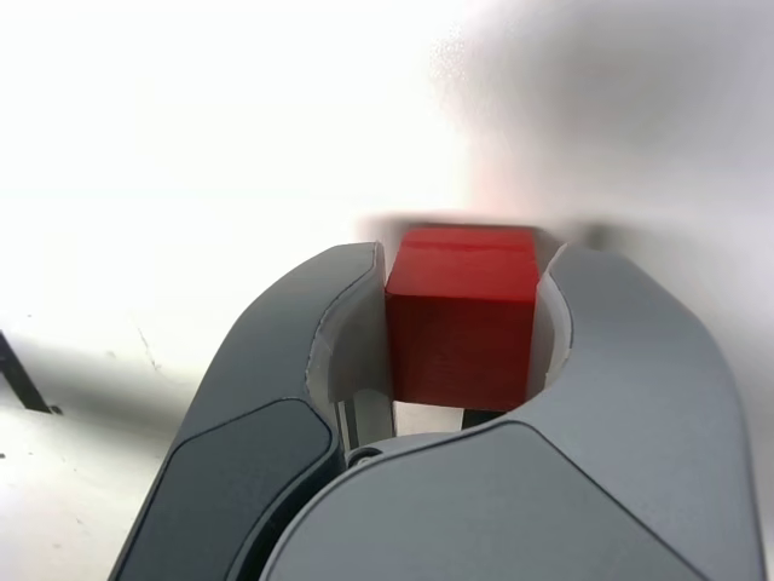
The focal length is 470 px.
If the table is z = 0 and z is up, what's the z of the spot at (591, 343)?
About 8.3 cm.
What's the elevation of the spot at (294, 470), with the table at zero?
About 11.1 cm.
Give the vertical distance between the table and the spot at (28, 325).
About 0.0 cm.
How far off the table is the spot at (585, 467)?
About 10.8 cm.
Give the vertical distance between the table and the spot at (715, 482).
About 10.7 cm.
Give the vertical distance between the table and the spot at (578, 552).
About 11.8 cm.
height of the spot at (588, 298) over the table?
About 6.9 cm.
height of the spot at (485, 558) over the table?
About 12.1 cm.
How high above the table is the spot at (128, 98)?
About 0.0 cm.
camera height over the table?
About 14.7 cm.
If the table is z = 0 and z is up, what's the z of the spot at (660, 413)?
About 9.7 cm.
